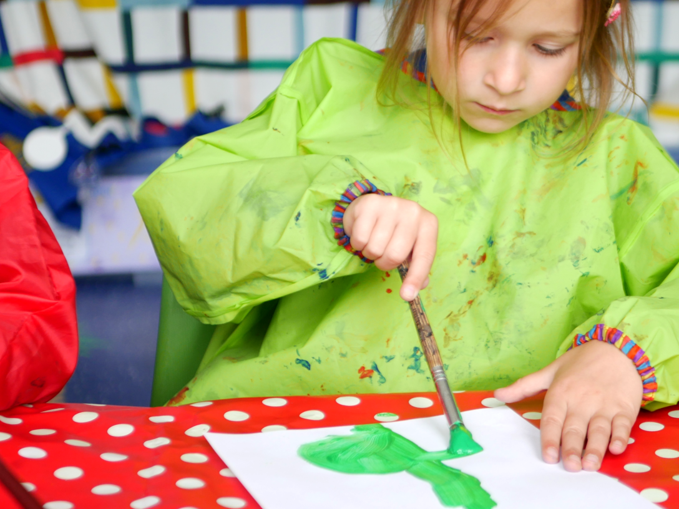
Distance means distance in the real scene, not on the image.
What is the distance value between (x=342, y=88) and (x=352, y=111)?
3cm

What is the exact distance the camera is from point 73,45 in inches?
102

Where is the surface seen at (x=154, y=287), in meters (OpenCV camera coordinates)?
(-0.46, 0.08, 2.60)

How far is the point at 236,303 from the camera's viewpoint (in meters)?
0.87

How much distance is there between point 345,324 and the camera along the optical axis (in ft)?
3.14

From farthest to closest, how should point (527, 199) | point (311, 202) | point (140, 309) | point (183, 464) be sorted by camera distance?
point (140, 309)
point (527, 199)
point (311, 202)
point (183, 464)

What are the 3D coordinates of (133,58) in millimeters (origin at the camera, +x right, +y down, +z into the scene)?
(-520, -498, 2612)

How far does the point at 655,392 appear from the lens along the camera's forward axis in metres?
0.73

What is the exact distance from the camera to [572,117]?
3.38ft

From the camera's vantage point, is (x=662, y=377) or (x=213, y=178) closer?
(x=662, y=377)

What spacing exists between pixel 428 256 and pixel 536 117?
0.33m

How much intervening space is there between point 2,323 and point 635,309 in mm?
474

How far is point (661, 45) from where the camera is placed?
104 inches

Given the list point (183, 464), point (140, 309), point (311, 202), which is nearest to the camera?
point (183, 464)

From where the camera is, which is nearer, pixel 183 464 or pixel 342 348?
pixel 183 464

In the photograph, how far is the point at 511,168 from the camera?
101 centimetres

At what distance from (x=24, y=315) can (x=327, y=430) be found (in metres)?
0.25

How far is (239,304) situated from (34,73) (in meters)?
1.90

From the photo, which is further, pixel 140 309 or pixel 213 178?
pixel 140 309

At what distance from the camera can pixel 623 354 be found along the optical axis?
29.4 inches

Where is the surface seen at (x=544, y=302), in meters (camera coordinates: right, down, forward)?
(0.19, 0.05, 0.94)

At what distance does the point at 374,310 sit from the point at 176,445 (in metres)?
0.32

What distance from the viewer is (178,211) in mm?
895
